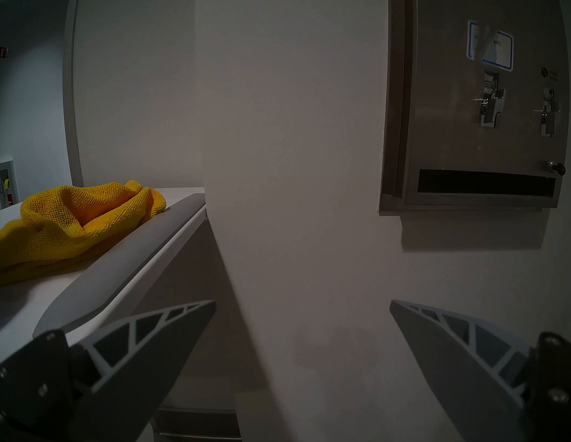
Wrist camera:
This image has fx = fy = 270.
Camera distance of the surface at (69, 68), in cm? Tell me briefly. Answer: The surface at (69, 68) has a depth from the camera of 60.0 centimetres.
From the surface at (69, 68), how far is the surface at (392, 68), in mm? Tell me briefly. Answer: distance from the surface at (69, 68) to the surface at (392, 68) is roughly 797 millimetres
